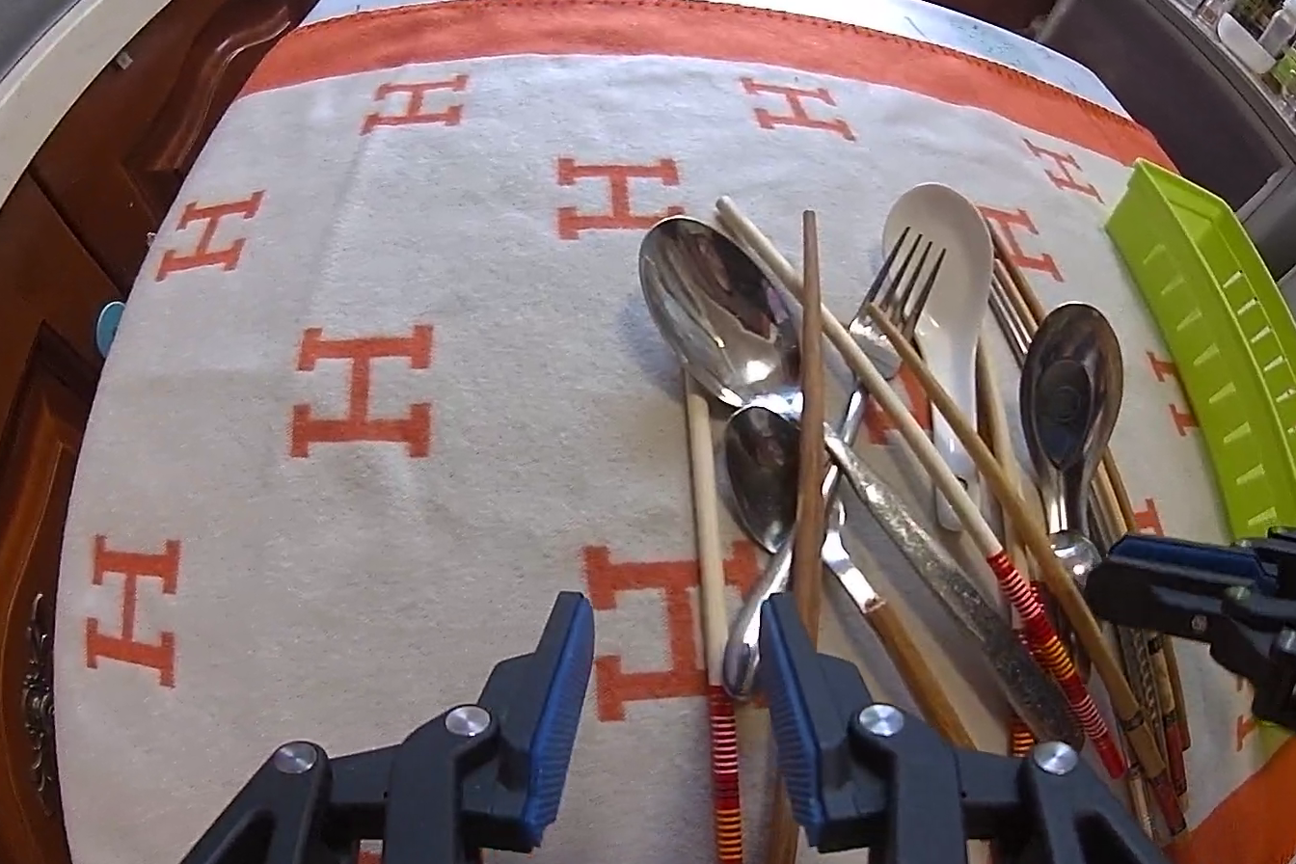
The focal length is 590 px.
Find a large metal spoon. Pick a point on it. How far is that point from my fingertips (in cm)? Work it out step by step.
Where the fingertips would meet: at (675, 602), depth ≈ 13.1 cm
Large metal spoon: at (717, 310), depth ≈ 16.2 cm
Forward = object depth − fingertip depth = 16.2 − 13.1 = 3.1 cm
Right of the fingertips ≈ 1.2 cm
Down from the fingertips ≈ -7.3 cm
Straight-line distance = √(forward² + right² + down²) = √(3.1² + 1.2² + (-7.3)²) = 8.0 cm
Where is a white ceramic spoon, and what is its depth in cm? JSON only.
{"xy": [936, 218], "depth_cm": 18.6}
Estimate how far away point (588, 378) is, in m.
0.170
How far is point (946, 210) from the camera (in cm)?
18.5
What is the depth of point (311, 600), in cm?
13.4
